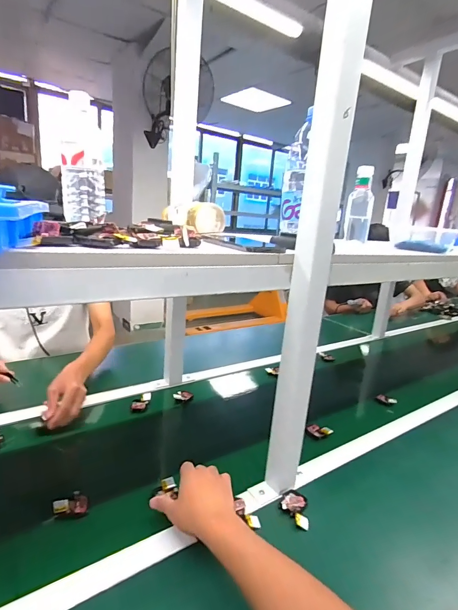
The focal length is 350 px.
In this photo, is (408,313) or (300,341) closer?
(300,341)

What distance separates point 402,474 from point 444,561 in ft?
0.78

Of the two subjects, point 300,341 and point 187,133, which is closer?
point 300,341

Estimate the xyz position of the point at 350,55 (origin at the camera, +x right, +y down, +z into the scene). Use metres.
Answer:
(0.150, -0.307, 0.429)

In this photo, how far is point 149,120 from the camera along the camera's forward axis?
2.38 m

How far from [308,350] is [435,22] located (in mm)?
1654

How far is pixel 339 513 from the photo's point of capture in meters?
0.61

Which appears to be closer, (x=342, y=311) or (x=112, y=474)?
(x=112, y=474)

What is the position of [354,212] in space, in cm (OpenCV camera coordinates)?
(32.9, -24.3, 91.3)

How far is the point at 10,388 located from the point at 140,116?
2098 millimetres

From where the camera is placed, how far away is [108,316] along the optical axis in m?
1.04

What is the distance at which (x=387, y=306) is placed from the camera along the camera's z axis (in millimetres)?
1330

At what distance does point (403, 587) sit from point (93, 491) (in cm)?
102.6

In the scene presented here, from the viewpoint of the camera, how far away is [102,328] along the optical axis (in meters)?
1.01

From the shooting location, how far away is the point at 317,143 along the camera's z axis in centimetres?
47.1

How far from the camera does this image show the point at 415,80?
3.910 feet

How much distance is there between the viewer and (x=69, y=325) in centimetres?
106.8

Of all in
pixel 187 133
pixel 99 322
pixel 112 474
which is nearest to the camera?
pixel 187 133

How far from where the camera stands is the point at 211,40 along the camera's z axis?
2131 millimetres

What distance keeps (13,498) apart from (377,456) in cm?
106.4

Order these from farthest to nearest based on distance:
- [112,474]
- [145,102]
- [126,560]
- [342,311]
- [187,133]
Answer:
[145,102] > [342,311] > [112,474] > [187,133] > [126,560]

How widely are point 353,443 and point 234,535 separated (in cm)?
50.7

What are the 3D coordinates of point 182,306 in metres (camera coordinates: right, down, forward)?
(-0.118, 0.003, 0.882)
